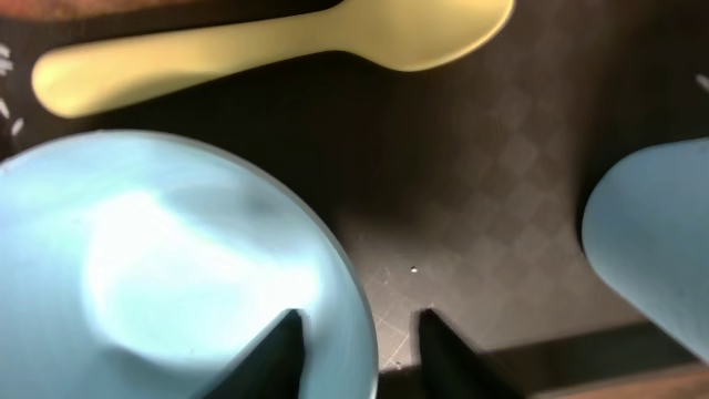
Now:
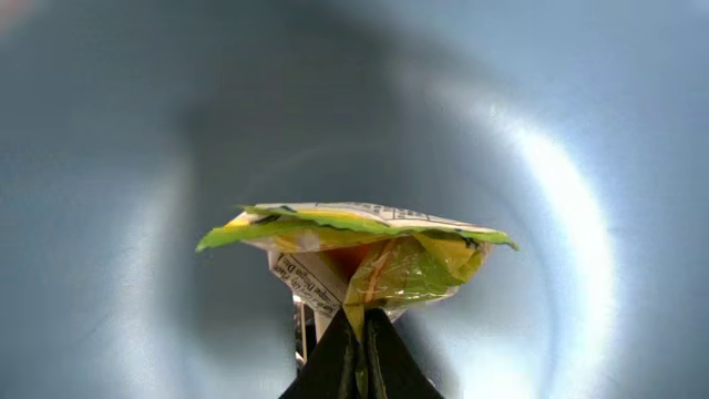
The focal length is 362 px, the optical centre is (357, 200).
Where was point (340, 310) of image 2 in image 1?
on the gripper
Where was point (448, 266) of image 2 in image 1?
out of view
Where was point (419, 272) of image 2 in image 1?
out of view
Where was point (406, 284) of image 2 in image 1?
out of view
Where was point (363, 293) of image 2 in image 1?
out of view
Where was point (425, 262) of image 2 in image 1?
out of view
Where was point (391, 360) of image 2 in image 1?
on the gripper
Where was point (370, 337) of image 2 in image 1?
on the gripper
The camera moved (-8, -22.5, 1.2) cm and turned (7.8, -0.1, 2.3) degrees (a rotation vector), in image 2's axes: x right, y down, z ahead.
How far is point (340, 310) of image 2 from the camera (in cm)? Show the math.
In image 1: it moves with the camera, so can't triangulate
Depth by eye ≈ 8.9 cm
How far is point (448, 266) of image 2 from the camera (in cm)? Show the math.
In image 1: out of view, so can't triangulate
Depth by eye ≈ 9.7 cm
